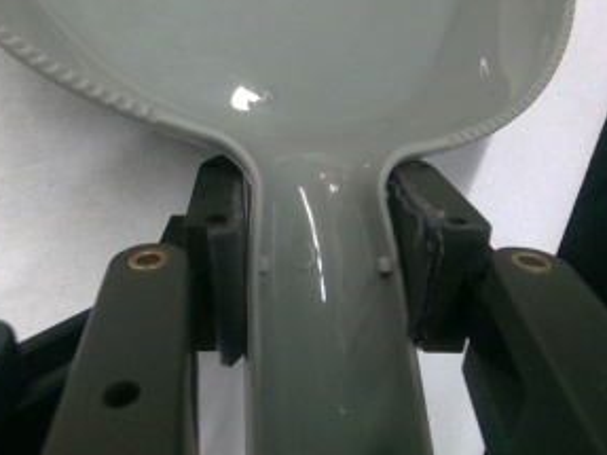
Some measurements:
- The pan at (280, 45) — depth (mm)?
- 129 mm
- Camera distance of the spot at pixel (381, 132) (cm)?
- 12 cm
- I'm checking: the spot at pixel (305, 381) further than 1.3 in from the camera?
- yes
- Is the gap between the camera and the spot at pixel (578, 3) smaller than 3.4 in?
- no
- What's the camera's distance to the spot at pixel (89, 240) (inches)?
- 4 in
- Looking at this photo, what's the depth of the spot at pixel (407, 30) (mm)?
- 144 mm
